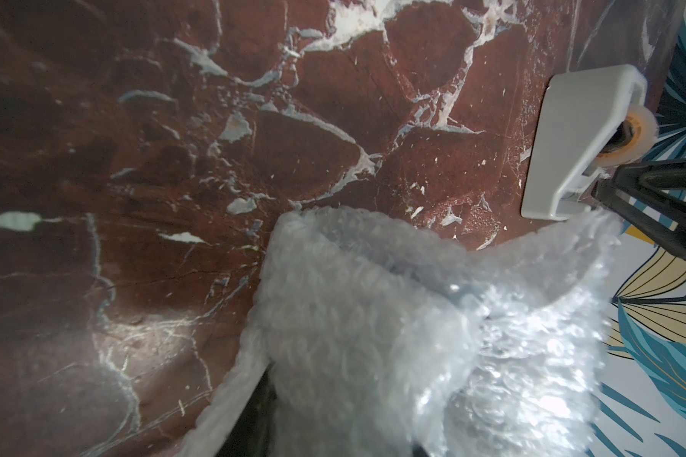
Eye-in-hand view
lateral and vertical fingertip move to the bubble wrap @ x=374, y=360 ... Right by 1 centimetre, up by 3 centimetres.
